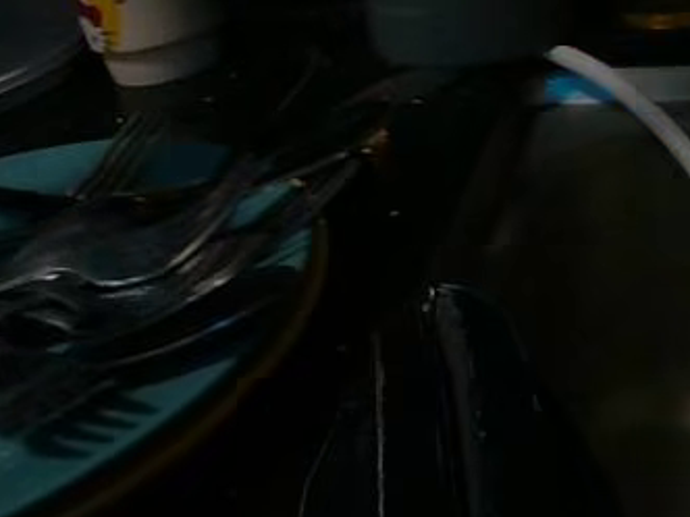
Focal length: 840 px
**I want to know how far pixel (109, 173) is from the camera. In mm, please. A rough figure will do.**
302 mm

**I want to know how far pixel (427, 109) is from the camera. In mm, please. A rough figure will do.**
382 mm

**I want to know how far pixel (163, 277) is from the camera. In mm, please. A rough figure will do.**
221 mm

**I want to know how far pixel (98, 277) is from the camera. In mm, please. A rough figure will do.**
226 mm

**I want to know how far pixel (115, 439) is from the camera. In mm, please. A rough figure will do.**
177 mm

